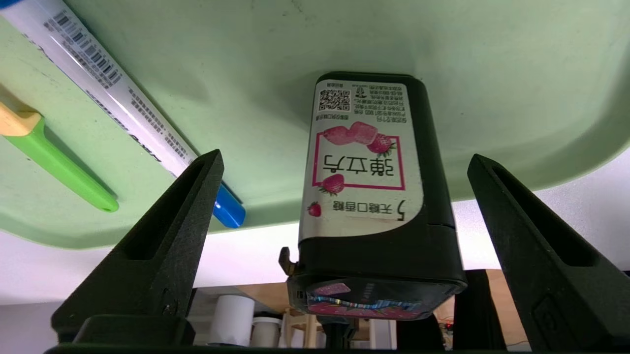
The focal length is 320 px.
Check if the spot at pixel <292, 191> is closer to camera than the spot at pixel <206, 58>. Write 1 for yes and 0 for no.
0
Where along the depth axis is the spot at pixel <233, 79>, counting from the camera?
128 mm
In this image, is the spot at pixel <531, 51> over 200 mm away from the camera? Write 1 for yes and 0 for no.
0
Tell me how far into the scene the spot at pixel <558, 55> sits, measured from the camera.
110 mm
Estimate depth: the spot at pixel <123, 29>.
114 mm
